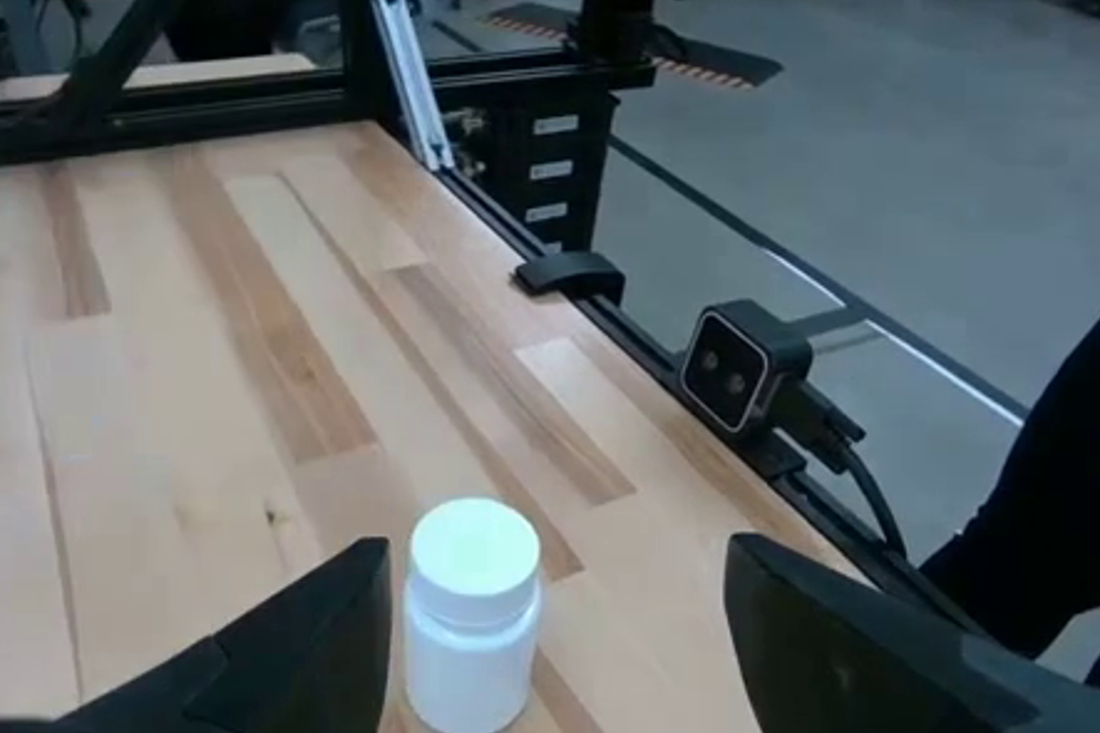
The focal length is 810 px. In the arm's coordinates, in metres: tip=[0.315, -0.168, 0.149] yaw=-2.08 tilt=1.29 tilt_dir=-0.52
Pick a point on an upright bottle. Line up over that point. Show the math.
Upright bottle: at (475, 614)
Going straight down, the gripper lands: below the image
Gap right in the image: about -0.011 m
Gap up in the image: about 0.068 m
Image right, in the arm's axes = (cos(yaw), sin(yaw)) = (cos(-2.08), sin(-2.08)) = (-0.487, -0.873)
Image up, in the arm's axes = (-sin(yaw), cos(yaw)) = (0.873, -0.487)
Move = gap right * image right + gap up * image up = -0.011 * (-0.487, -0.873) + 0.068 * (0.873, -0.487) = (0.065, -0.024) m
Goal = tip + move = (0.315, -0.168) + (0.065, -0.024) = (0.380, -0.192) m
Length of the move = sqrt(0.065^2 + (-0.024)^2) = 0.069 m
Already lined up (within 0.02 m)? 0.069 >= 0.02, so no
